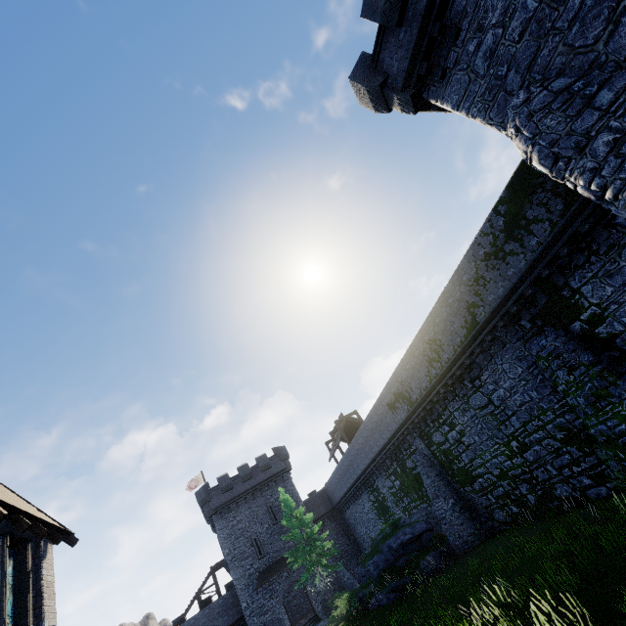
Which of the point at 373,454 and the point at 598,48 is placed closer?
the point at 598,48

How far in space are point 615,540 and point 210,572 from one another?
40703mm

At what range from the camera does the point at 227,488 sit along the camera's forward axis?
1469 inches

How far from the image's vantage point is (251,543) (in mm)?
34750

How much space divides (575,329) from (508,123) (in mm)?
8090

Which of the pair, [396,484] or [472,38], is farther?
[396,484]

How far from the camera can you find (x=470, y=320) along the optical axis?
50.3 feet

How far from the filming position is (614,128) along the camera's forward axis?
278 inches

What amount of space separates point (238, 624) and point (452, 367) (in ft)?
120

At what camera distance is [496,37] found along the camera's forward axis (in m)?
8.99

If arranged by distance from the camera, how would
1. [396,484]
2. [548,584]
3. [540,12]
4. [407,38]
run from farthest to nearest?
[396,484] > [407,38] > [548,584] > [540,12]

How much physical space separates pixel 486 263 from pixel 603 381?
19.6ft

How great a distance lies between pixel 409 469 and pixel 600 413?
1634cm

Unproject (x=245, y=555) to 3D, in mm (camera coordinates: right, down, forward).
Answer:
(-7278, 26297, 34000)

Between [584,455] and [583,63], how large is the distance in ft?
46.1

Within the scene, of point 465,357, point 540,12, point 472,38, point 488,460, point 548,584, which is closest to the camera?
point 540,12

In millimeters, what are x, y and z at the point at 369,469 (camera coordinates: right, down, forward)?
(5236, 14616, 29141)

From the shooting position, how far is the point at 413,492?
24750 millimetres

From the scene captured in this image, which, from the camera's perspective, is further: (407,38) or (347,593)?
(347,593)

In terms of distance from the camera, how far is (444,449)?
66.5 ft

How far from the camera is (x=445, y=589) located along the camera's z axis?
49.9ft

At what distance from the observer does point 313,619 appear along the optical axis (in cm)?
3152

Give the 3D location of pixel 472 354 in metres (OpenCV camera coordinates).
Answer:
(8.37, 2.17, 16.38)
